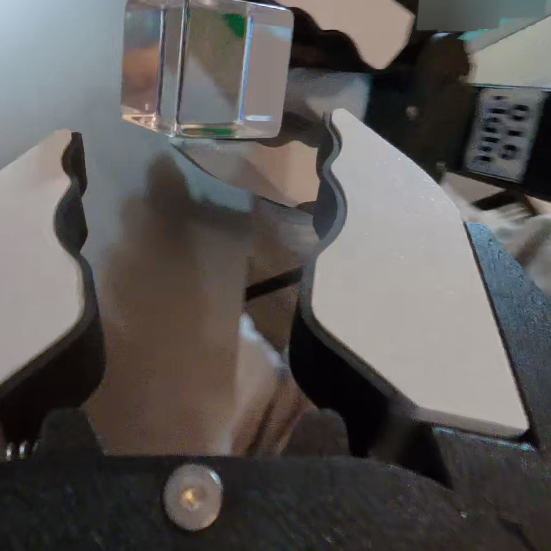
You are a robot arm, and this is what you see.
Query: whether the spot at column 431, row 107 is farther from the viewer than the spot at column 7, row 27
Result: yep
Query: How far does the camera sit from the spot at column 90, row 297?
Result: 76 millimetres
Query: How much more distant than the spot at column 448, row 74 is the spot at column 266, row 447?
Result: 72 millimetres
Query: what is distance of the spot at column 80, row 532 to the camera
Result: 52 millimetres
